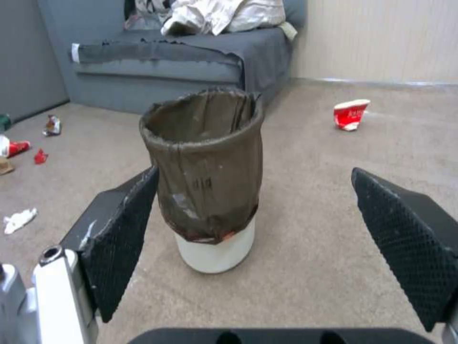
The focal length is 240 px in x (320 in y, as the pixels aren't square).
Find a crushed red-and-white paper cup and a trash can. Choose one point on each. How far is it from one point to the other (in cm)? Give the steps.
Crushed red-and-white paper cup: pixel (348, 112), depth ~ 96.3 cm
Trash can: pixel (190, 159), depth ~ 39.5 cm
Offset across the image ~ 58.0 cm
Depth offset = 96.3 - 39.5 = 56.8 cm
Straight-line distance = sqrt(offset across the image**2 + depth offset**2) = sqrt(58.0**2 + 56.8**2) = 81.2 cm
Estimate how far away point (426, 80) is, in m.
1.28
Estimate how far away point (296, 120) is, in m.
1.10
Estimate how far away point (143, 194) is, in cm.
10.7
